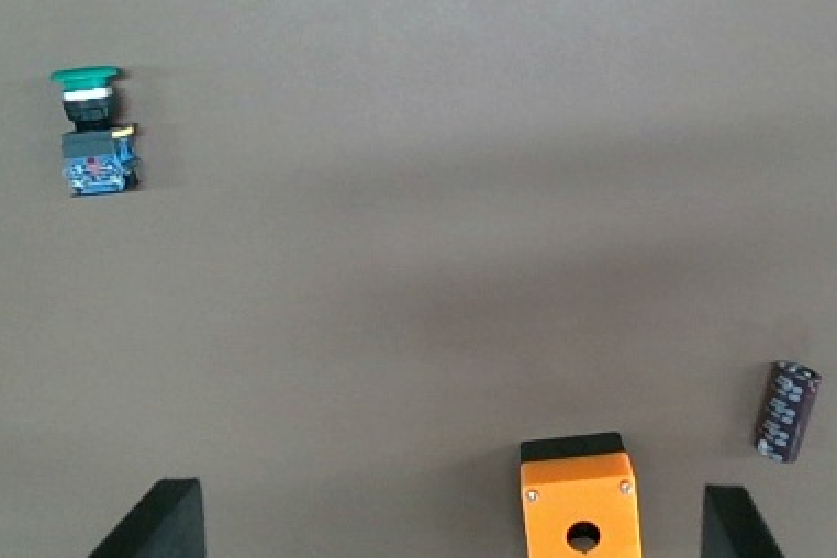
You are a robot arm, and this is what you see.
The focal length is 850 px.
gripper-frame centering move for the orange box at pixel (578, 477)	2 inches to the right; 6 inches down
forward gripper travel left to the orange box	14 inches
